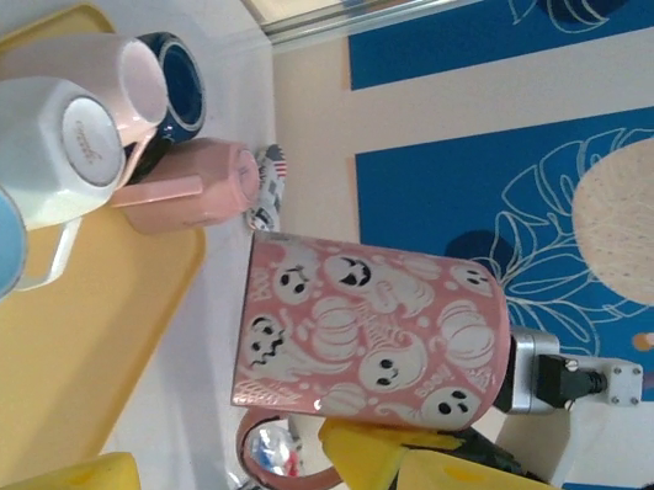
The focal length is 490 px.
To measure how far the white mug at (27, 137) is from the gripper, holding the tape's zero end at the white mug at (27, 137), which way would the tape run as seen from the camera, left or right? right
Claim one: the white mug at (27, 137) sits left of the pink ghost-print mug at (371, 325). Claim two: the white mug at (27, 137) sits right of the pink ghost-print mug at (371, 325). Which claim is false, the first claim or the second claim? the second claim
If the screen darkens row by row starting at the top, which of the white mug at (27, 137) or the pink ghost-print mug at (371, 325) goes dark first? the white mug
